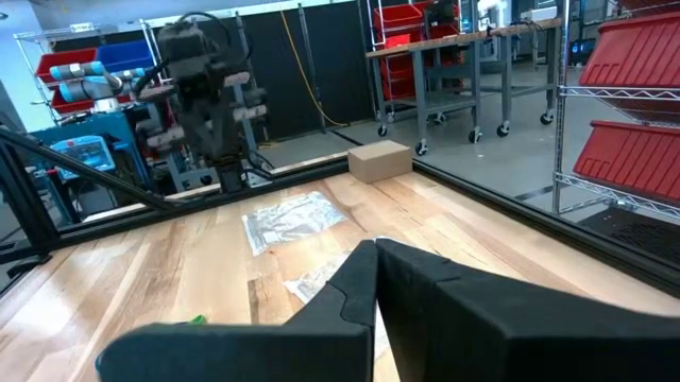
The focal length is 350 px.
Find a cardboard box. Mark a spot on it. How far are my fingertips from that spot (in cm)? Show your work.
Where the fingertips would meet: at (375, 252), depth ≈ 10.9 cm
Cardboard box: at (380, 160), depth ≈ 69.0 cm
Ahead = object depth − fingertip depth = 69.0 − 10.9 = 58.1 cm
Right of the fingertips ≈ 6.7 cm
Down from the fingertips ≈ -8.4 cm
Total distance = √(ahead² + right² + down²) = √(58.1² + 6.7² + (-8.4)²) = 59.1 cm
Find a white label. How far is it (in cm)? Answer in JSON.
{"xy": [83, 27], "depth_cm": 397.5}
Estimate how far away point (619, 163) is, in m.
1.183
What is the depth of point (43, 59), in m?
3.368
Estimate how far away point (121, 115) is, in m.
2.288
